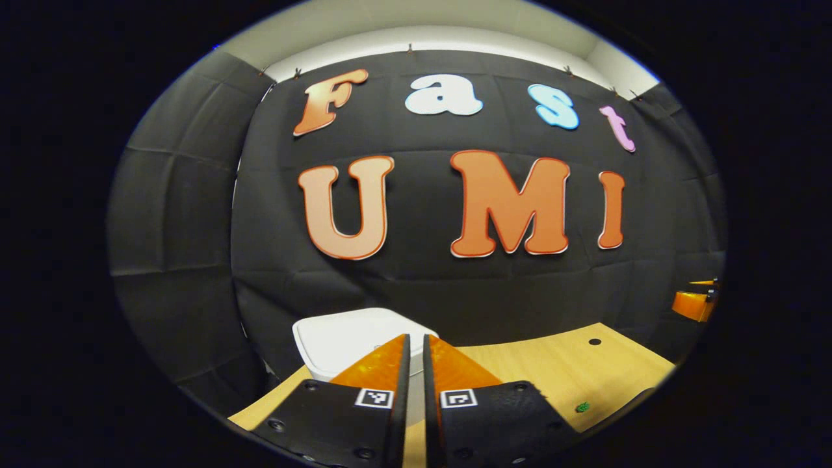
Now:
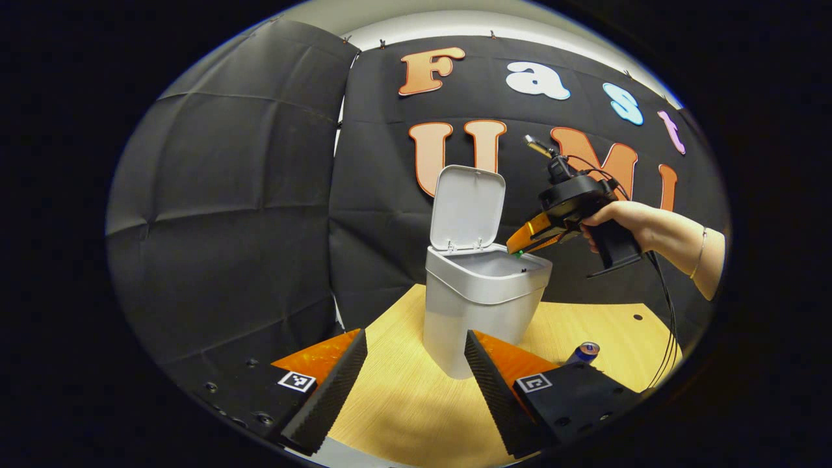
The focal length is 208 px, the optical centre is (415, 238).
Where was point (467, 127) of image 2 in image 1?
[351, 169]
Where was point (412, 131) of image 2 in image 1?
[301, 179]
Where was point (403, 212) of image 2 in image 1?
[299, 271]
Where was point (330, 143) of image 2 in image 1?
[228, 197]
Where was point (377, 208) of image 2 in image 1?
[273, 267]
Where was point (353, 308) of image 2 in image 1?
[277, 360]
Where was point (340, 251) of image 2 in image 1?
[249, 311]
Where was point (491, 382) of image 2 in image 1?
on the gripper
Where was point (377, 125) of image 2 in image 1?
[270, 174]
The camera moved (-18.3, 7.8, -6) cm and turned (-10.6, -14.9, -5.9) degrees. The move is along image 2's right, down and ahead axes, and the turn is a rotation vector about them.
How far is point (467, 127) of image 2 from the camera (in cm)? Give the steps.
Match in image 1: (351, 169)
Lens distortion: too large to triangulate
Estimated depth: about 59.2 cm
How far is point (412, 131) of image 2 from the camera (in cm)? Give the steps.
Match in image 1: (301, 179)
Lens distortion: too large to triangulate
Estimated depth: about 67.3 cm
